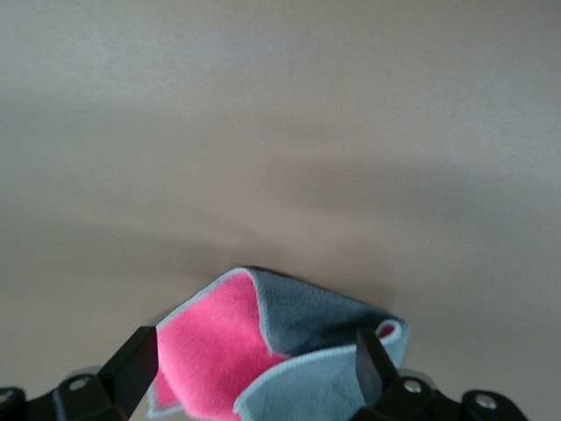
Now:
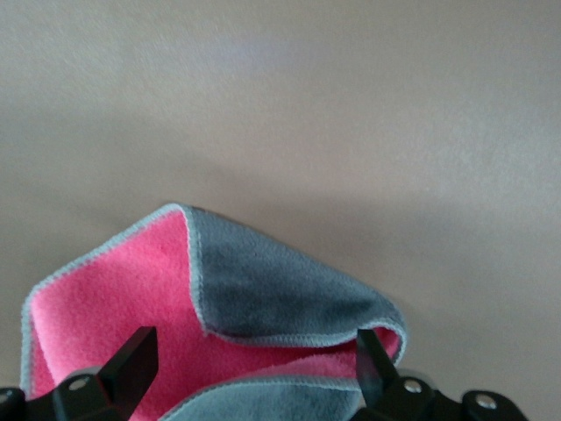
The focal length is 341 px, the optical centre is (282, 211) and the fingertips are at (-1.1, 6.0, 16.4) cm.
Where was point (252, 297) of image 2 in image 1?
[303, 328]
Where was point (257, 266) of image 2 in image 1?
[305, 307]
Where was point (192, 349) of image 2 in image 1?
[261, 365]
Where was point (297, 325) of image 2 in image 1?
[336, 343]
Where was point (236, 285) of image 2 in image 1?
[291, 321]
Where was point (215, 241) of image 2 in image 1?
[275, 295]
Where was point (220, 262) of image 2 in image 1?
[279, 308]
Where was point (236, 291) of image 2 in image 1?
[292, 325]
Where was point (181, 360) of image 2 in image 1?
[255, 374]
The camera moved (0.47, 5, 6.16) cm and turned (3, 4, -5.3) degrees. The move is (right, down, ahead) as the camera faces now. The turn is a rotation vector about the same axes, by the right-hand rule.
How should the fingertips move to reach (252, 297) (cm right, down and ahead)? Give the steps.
In image 1: (303, 328)
Lens distortion: small
Corrected for the turn = (303, 328) rotated by (-3, -4, 5.3) degrees = (267, 349)
Disparity in y = 349 − 297 = 52 px
Pixels from centre = 349 − 211 = 138 px
Depth = (focal length × move down − pixels from centre × move ahead) / disparity = (341 × 5 − 138 × 6.16) / 52 = (1705 − 850.08) / 52 = 854.92 / 52 = 16.4 cm
Right of the camera = (x − centre x) × depth / focal length = (252 − 282) × 16.4 / 341 = -1.4 cm
Down from the camera = (y − centre y) × depth / focal length = (297 − 211) × 16.4 / 341 = 4.1 cm
Offset = (right, down, depth) − fingertips = (-1.4, 4.1, 16.4) − (-1.1, 6.0, 16.4) = (-0.3, -1.9, 0.0) cm
Between the fingers? no
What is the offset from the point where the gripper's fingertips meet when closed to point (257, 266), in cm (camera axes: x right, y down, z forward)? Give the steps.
In image 1: (305, 307)
Lens distortion: small
Corrected for the turn = (305, 307) rotated by (-3, -4, 5.3) degrees = (271, 327)
Disparity in y = 327 − 266 = 61 px
Pixels from centre = 327 − 211 = 116 px
Depth = (focal length × move down − pixels from centre × move ahead) / disparity = (341 × 5 − 116 × 6.16) / 61 = (1705 − 714.56) / 61 = 990.44 / 61 = 16.2 cm
Right of the camera = (x − centre x) × depth / focal length = (257 − 282) × 16.2 / 341 = -1.2 cm
Down from the camera = (y − centre y) × depth / focal length = (266 − 211) × 16.2 / 341 = 2.6 cm
Offset = (right, down, depth) − fingertips = (-1.2, 2.6, 16.2) − (-1.1, 6.0, 16.4) = (-0.1, -3.4, -0.2) cm
Between the fingers? no
